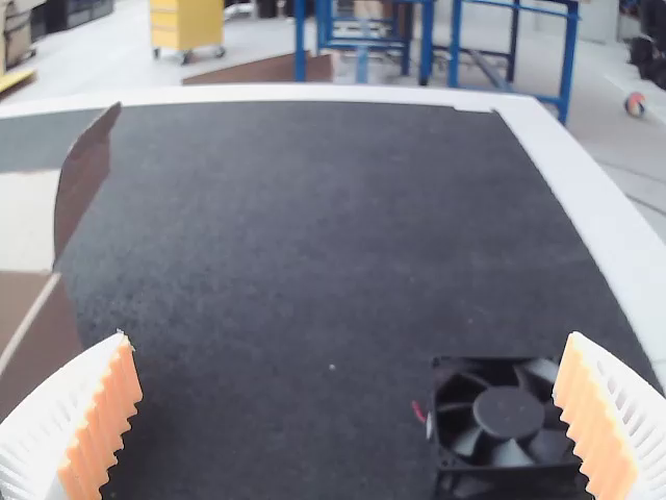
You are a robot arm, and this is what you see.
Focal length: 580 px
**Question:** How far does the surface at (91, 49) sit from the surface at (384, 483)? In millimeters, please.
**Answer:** Just about 6181 millimeters.

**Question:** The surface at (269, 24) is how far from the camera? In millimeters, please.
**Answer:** Roughly 6034 millimeters from the viewpoint.

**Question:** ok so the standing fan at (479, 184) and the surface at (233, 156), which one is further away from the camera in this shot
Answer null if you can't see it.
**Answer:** null

